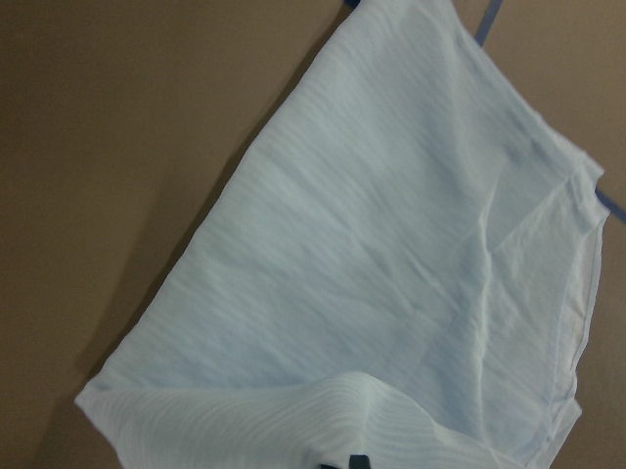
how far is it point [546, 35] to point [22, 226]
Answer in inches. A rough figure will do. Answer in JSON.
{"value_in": 16}
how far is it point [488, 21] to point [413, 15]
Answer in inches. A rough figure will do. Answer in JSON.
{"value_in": 3}
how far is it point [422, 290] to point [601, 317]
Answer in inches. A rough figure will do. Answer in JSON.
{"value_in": 8}
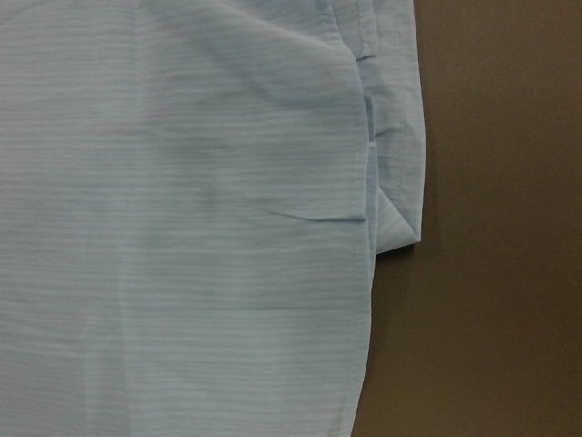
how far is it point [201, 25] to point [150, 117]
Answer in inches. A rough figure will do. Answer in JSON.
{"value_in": 3}
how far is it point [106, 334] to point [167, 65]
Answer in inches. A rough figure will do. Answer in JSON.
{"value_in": 7}
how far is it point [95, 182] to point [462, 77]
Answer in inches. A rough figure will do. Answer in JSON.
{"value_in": 9}
